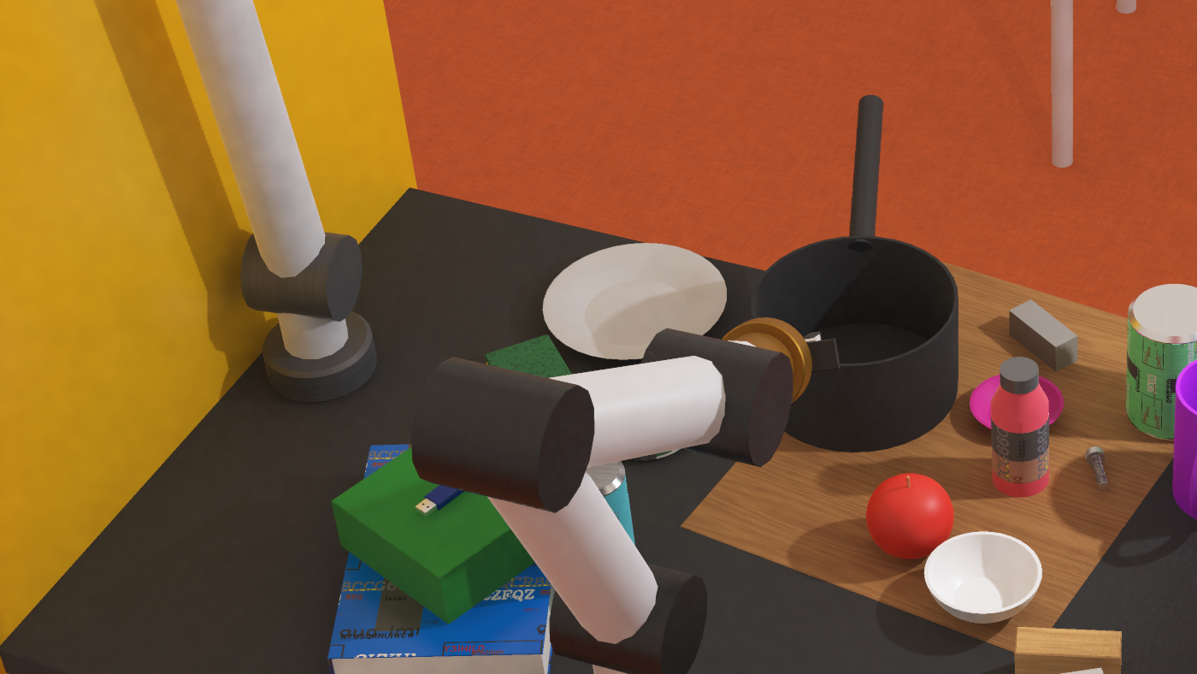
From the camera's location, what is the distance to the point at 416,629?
7.070ft

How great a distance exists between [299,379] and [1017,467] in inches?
24.39

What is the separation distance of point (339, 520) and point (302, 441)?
0.20 metres

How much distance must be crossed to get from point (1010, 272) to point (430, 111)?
2.972ft

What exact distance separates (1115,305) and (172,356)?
1.54 meters

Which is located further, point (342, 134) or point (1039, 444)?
point (342, 134)

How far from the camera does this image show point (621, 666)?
193.2cm

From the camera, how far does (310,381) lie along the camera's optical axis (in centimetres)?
241.3

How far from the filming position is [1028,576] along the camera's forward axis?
215.4 centimetres

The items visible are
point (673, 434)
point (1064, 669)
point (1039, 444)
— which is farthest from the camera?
point (1039, 444)

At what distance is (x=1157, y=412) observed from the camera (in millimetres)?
2261

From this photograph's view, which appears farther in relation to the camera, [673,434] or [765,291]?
[765,291]

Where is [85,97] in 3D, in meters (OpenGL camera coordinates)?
(-0.397, 0.185, -2.179)

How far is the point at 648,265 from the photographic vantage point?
2.52 metres

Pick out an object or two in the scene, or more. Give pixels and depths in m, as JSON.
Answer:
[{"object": "plug", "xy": [437, 499], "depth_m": 2.180}, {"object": "plate", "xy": [633, 298], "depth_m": 2.490}]

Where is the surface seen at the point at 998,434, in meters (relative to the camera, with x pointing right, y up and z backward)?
(0.315, -0.076, -2.218)

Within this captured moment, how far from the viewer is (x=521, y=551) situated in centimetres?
217.9

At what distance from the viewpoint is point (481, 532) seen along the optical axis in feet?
7.08
